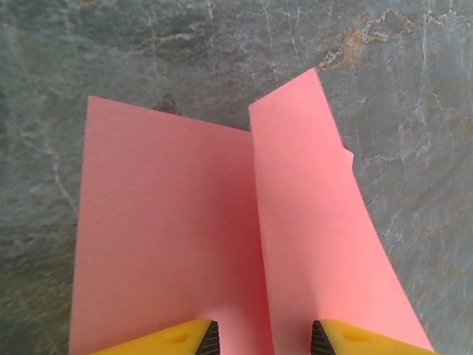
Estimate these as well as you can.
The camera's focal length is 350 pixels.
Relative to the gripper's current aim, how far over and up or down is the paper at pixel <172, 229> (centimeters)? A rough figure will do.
left 2 cm, up 3 cm

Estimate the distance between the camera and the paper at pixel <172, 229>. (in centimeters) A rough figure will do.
8 cm

